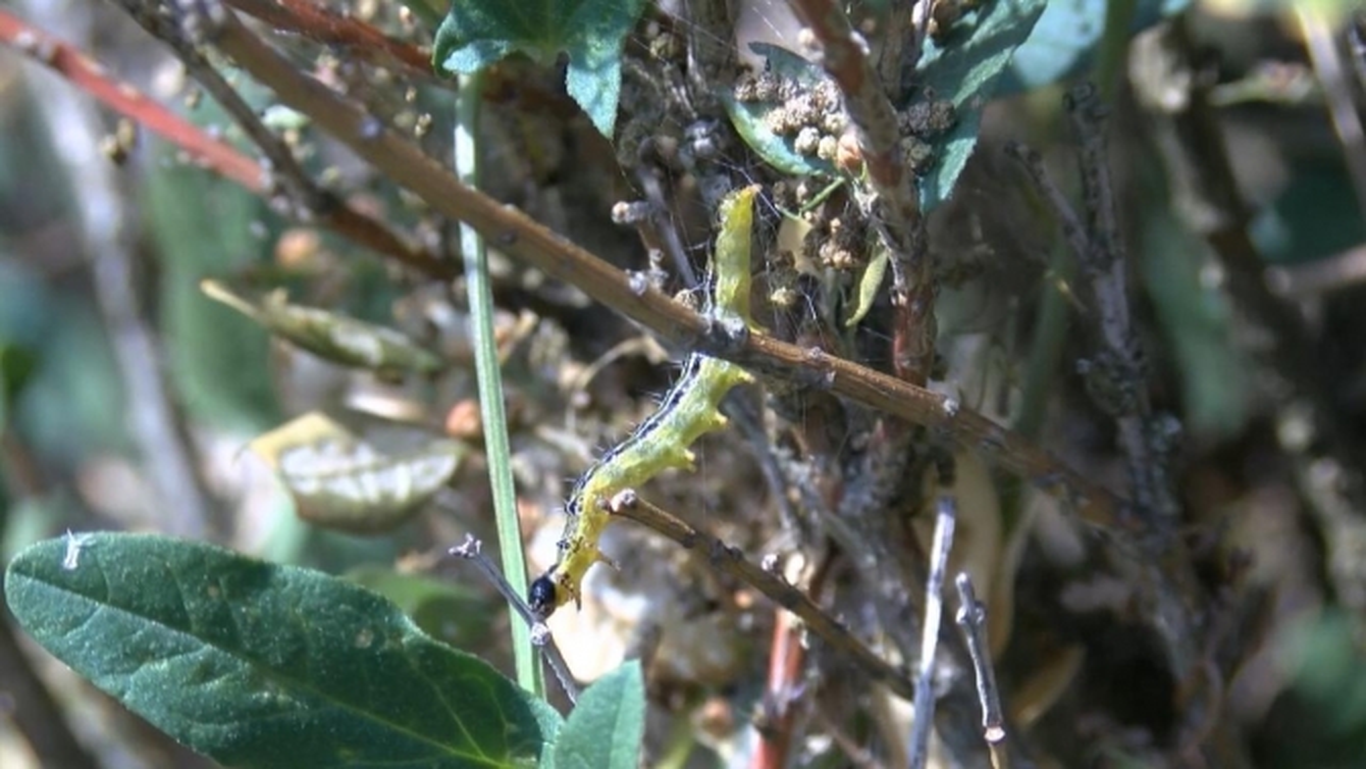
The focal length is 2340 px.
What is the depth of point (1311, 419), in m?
0.23
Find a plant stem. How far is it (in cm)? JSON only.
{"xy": [492, 380], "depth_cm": 15.5}
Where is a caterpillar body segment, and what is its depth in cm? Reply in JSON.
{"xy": [663, 425], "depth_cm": 15.2}
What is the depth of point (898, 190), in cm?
13.9
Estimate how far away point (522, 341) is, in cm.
19.1
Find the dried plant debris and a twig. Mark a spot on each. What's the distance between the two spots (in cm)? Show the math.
Dried plant debris: pixel (331, 333), depth ≈ 18.7 cm
Twig: pixel (1116, 321), depth ≈ 16.2 cm
Difference in the image plane ≈ 5.8 cm
Depth difference = 18.7 - 16.2 = 2.5 cm
Straight-line distance = √(difference in the image plane² + depth difference²) = √(5.8² + 2.5²) = 6.3 cm
